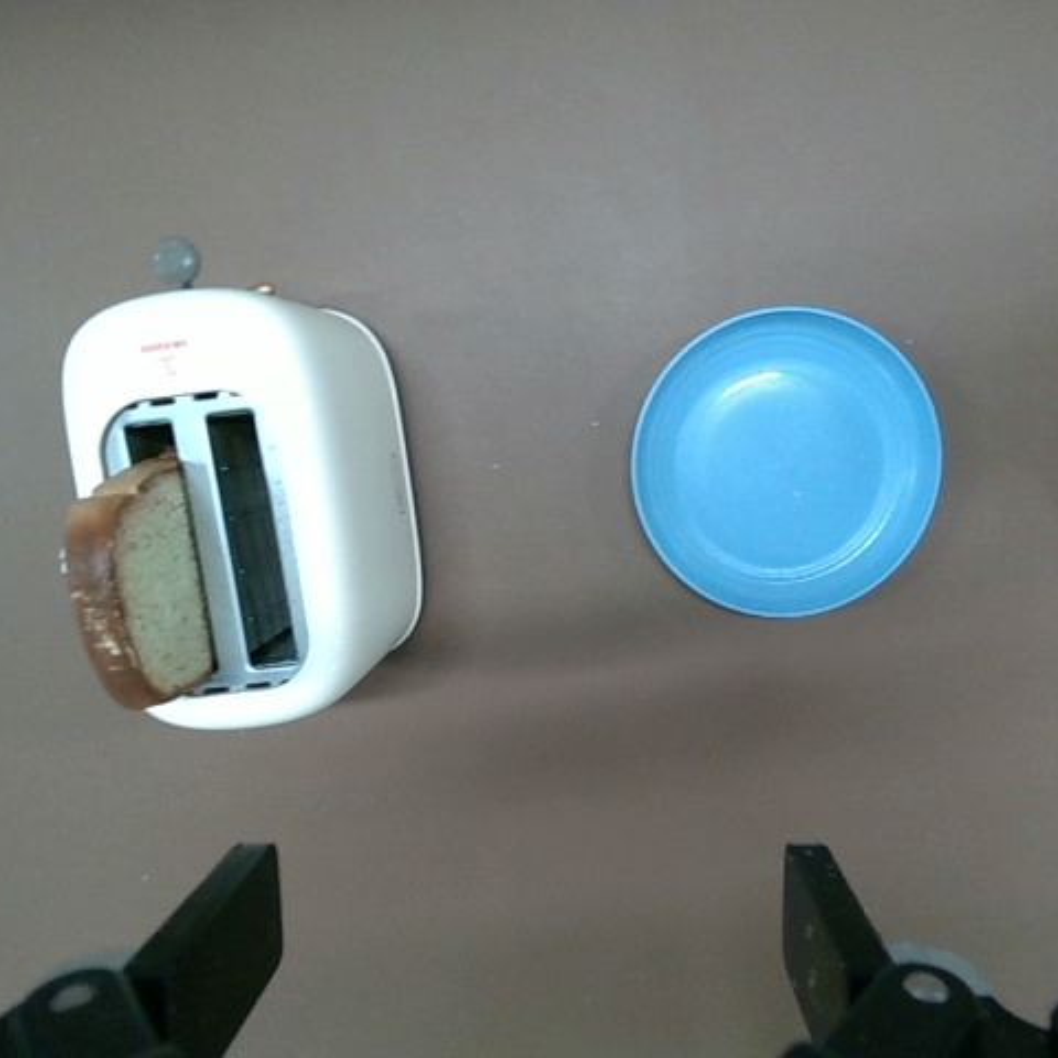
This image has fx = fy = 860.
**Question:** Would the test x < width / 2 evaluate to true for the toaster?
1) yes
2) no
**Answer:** 1)

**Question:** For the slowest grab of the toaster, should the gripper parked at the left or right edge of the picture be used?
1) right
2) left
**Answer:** 1)

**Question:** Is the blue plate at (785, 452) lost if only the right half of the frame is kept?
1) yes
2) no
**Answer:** 2)

